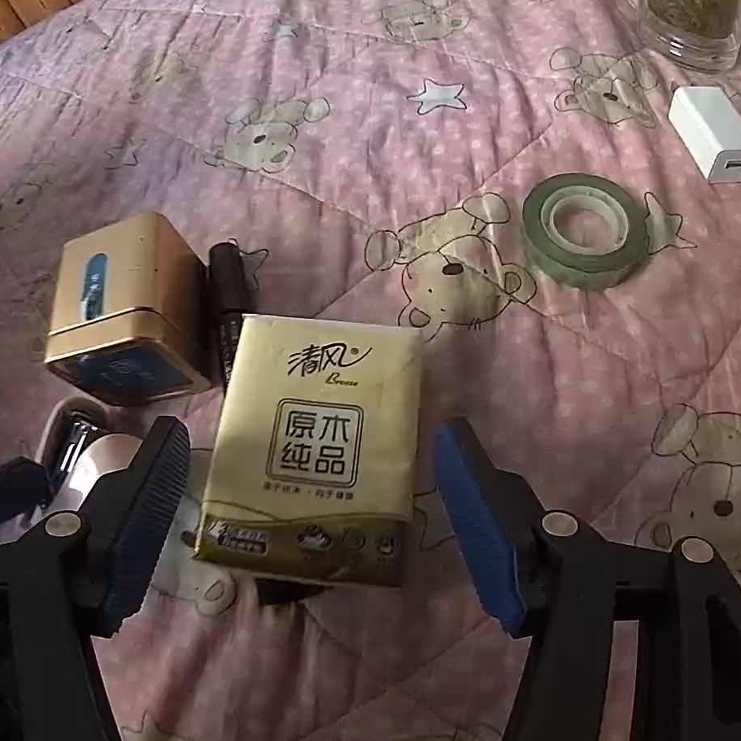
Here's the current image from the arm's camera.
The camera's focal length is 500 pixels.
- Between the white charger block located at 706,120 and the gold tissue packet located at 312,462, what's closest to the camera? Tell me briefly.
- The gold tissue packet.
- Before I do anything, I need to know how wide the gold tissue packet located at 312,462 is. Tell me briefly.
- Approximately 5.2 cm.
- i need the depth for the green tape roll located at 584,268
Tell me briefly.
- 15.4 cm, roughly.
